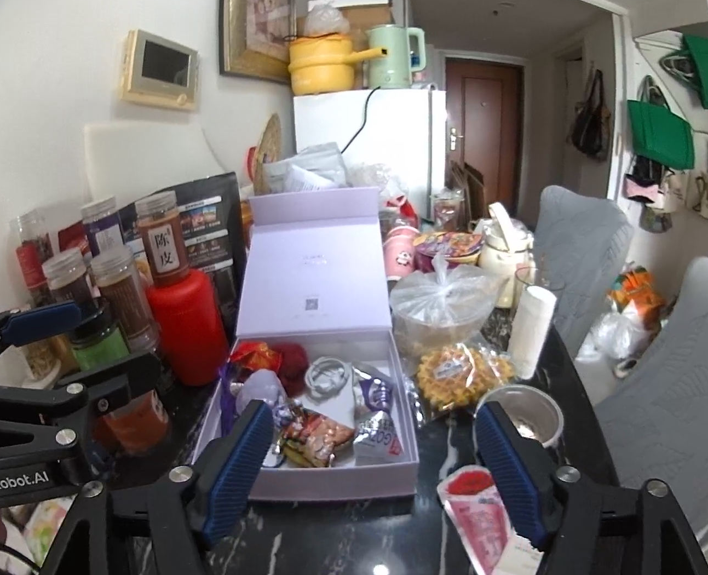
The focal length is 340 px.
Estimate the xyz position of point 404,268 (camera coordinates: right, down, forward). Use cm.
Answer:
(9.4, -3.6, 62.9)

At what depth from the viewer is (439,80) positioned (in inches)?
124.12

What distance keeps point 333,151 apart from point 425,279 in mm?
370

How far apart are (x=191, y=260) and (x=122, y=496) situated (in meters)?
0.470

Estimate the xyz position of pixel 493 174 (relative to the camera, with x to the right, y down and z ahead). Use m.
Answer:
(1.599, -1.351, 3.561)

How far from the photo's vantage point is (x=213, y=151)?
759 mm

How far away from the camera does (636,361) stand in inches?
50.73

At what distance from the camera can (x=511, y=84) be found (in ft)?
9.928

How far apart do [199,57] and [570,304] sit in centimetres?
101.2

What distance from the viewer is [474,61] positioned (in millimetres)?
3022

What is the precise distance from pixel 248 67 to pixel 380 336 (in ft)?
2.753

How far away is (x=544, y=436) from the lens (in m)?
0.302

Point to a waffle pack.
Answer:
(456, 372)

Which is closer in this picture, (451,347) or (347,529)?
(347,529)

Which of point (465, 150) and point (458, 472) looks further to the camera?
point (465, 150)

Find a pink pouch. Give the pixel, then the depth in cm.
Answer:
(478, 525), 23.9 cm

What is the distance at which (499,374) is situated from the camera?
38.5 cm

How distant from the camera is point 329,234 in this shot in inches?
22.14

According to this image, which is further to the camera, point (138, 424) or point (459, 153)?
point (459, 153)
